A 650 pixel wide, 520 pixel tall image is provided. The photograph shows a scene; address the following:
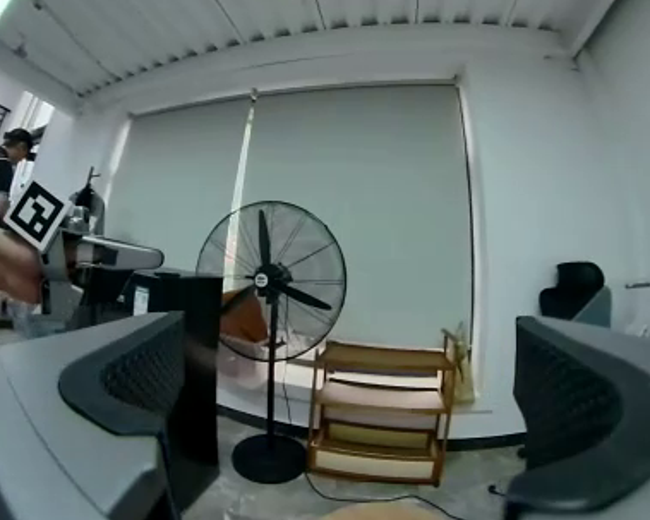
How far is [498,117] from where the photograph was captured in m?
1.290

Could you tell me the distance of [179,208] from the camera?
2054 mm

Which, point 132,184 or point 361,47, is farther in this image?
point 132,184

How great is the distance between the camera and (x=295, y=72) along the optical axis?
167.4 cm

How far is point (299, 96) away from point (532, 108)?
1777 mm

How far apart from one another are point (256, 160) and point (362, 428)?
1.951 metres

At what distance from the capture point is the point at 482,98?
131.2 centimetres

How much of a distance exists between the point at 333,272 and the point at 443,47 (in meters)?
1.700

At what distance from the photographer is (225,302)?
49.42 inches

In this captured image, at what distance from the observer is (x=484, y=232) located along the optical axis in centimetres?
135.0

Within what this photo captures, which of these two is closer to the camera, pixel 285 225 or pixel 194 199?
pixel 285 225

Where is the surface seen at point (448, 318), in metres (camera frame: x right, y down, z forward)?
(0.748, 0.383, 1.527)

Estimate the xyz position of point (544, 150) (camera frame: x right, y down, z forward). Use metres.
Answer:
(1.403, -0.620, 1.216)

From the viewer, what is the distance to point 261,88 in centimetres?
184.5

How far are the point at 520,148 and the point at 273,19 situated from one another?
200.3cm

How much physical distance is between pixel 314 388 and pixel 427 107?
1938mm

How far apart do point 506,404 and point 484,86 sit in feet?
6.620

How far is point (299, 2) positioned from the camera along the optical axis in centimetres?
121.8

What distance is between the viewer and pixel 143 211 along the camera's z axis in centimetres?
216.1

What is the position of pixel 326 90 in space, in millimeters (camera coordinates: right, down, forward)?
(1, -1337, 1756)

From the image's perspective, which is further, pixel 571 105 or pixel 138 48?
pixel 138 48
